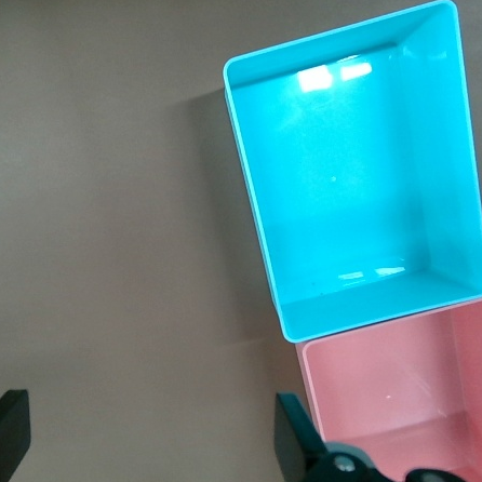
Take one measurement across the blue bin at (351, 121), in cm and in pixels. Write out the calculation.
True size ≈ 31.7 cm
Opposite edges: (335, 30), (402, 314)
Size in pixels = √((402 − 335)² + (314 − 30)²) = 292 px
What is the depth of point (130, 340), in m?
0.583
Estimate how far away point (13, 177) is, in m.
0.546
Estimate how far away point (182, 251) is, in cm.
56.1
